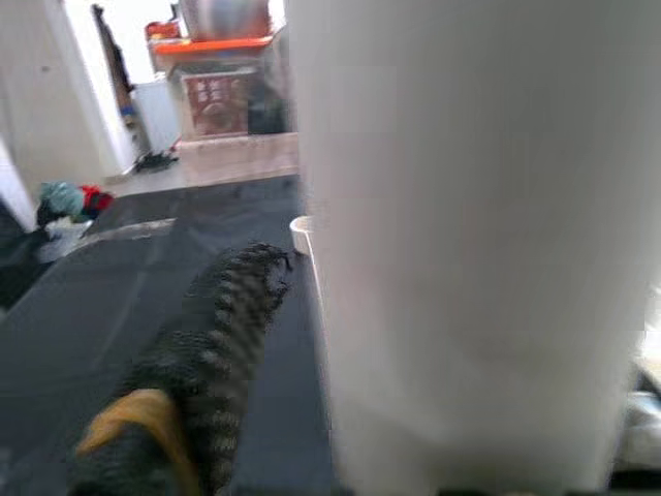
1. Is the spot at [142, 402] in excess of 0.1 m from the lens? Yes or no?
no
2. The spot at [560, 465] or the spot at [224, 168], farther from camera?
the spot at [224, 168]
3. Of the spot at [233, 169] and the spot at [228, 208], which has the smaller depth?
the spot at [228, 208]
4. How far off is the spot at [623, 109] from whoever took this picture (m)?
0.066 m
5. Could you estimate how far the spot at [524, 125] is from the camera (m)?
0.071 m
